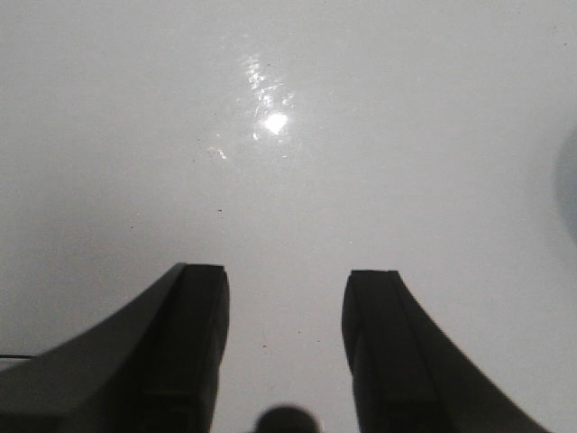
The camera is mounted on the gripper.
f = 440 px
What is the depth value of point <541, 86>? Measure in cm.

40.2 centimeters or so.

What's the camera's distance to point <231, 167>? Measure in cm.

Its depth is about 38.2 centimeters.

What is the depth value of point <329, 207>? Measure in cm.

Depth: 36.7 centimeters.

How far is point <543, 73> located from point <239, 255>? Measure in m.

That's roughly 0.319 meters.

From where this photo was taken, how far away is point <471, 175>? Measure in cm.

Approximately 37.4 centimeters.

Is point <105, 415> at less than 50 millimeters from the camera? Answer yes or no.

No

